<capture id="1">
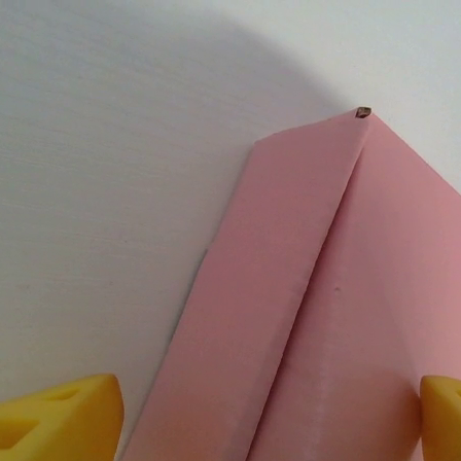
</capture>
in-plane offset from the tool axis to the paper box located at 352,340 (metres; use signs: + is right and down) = [+0.017, -0.014]
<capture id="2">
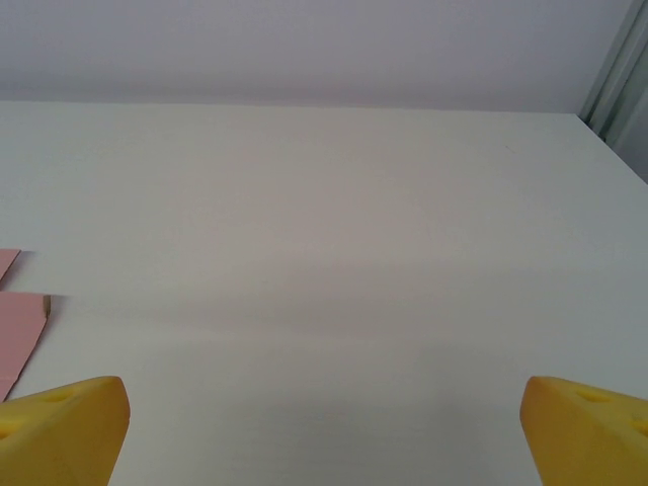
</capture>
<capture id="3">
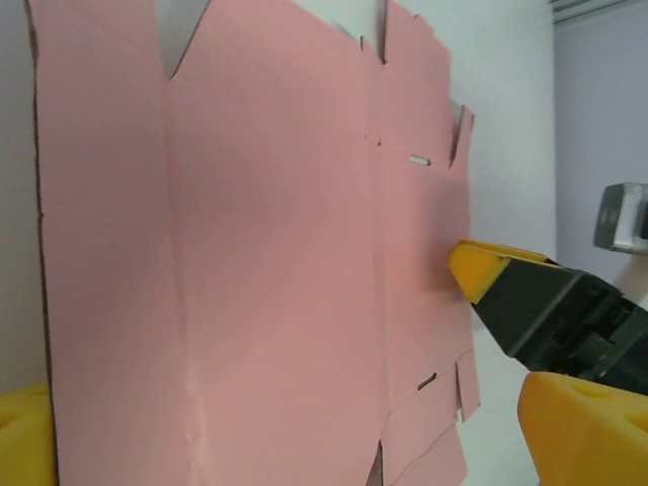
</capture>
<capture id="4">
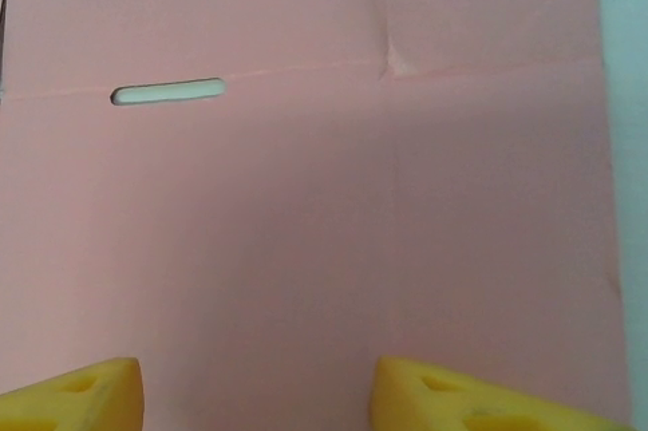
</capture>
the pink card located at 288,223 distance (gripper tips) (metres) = 0.029
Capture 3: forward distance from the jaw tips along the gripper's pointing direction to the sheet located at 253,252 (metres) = 0.067
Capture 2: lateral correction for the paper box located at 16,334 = left
